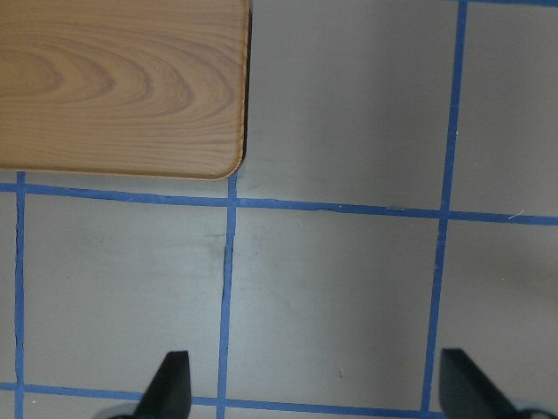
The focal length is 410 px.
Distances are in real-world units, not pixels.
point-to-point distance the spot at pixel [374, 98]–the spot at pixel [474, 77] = 4.4 inches
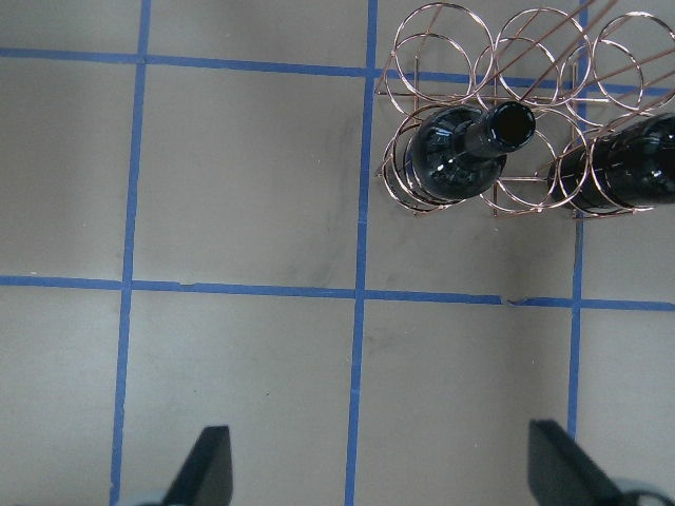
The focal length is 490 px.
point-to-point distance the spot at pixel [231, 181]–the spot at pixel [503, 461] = 16.4 inches
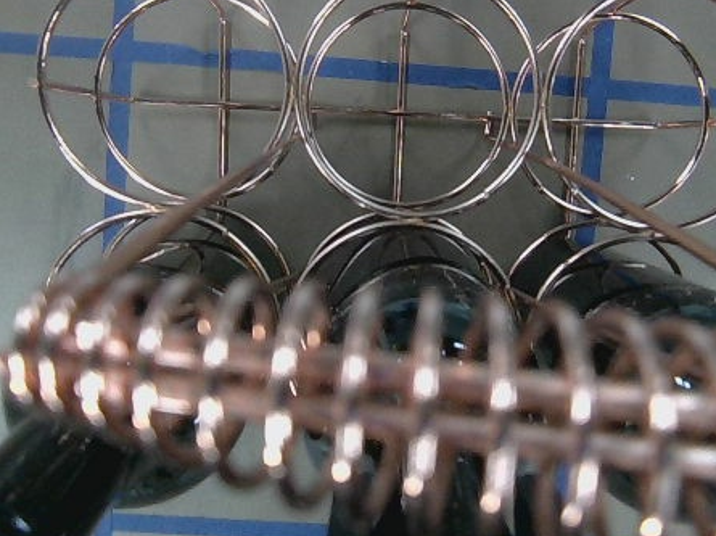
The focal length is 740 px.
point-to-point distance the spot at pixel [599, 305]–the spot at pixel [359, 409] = 7.4 inches
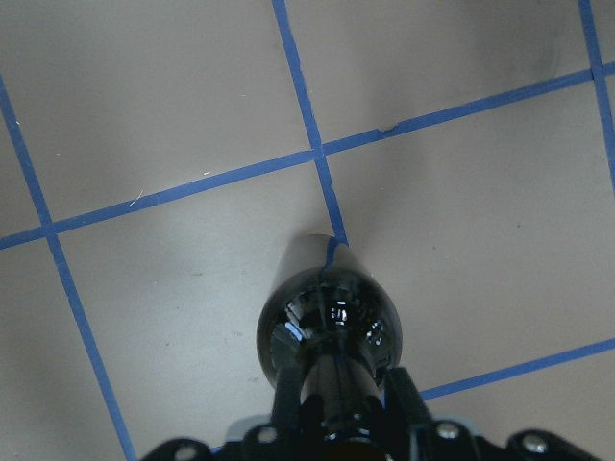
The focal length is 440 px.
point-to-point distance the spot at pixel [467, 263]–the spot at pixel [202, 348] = 9.7 inches
